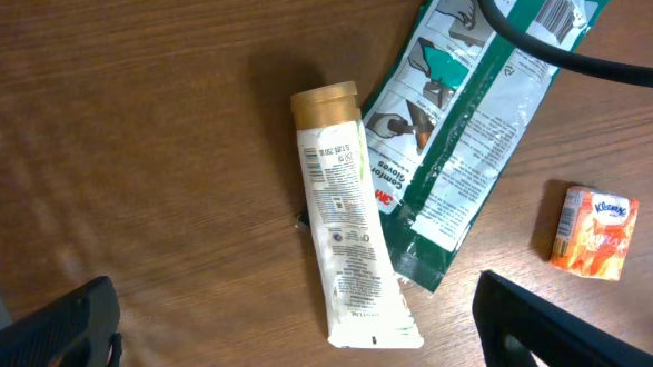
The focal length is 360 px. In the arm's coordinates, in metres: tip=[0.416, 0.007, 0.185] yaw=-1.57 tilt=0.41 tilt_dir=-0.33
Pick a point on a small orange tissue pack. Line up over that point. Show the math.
Small orange tissue pack: at (594, 231)
Spot straight below the gripper: (262, 191)
Gap right in the image: about 0.288 m
Gap up in the image: about -0.036 m
Image right, in the arm's axes = (cos(yaw), sin(yaw)) = (cos(-1.57), sin(-1.57)) = (0.001, -1.000)
Image up, in the arm's axes = (-sin(yaw), cos(yaw)) = (1.000, 0.001)
Move = gap right * image right + gap up * image up = 0.288 * (0.001, -1.000) + (-0.036) * (1.000, 0.001) = (-0.036, -0.288) m
New position = tip + move = (0.416, 0.007) + (-0.036, -0.288) = (0.380, -0.281) m
Distance to move = sqrt((-0.036)^2 + (-0.288)^2) = 0.290 m
Lined up before moving (within 0.02 m)? 0.290 >= 0.02, so no
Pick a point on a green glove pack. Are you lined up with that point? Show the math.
Green glove pack: at (475, 111)
Spot straight below the gripper: (262, 191)
Gap right in the image: about 0.174 m
Gap up in the image: about 0.066 m
Image right, in the arm's axes = (cos(yaw), sin(yaw)) = (cos(-1.57), sin(-1.57)) = (0.001, -1.000)
Image up, in the arm's axes = (-sin(yaw), cos(yaw)) = (1.000, 0.001)
Move = gap right * image right + gap up * image up = 0.174 * (0.001, -1.000) + 0.066 * (1.000, 0.001) = (0.066, -0.174) m
New position = tip + move = (0.416, 0.007) + (0.066, -0.174) = (0.482, -0.167) m
Distance to move = sqrt(0.066^2 + (-0.174)^2) = 0.186 m
Lined up (within 0.02 m)? 0.186 >= 0.02, so no
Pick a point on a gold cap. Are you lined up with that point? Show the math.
Gold cap: at (326, 106)
Spot straight below the gripper: (262, 191)
Gap right in the image: about 0.040 m
Gap up in the image: about 0.063 m
Image right, in the arm's axes = (cos(yaw), sin(yaw)) = (cos(-1.57), sin(-1.57)) = (0.001, -1.000)
Image up, in the arm's axes = (-sin(yaw), cos(yaw)) = (1.000, 0.001)
Move = gap right * image right + gap up * image up = 0.040 * (0.001, -1.000) + 0.063 * (1.000, 0.001) = (0.063, -0.040) m
New position = tip + move = (0.416, 0.007) + (0.063, -0.040) = (0.479, -0.033) m
Distance to move = sqrt(0.063^2 + (-0.040)^2) = 0.075 m
Lined up (within 0.02 m)? 0.075 >= 0.02, so no
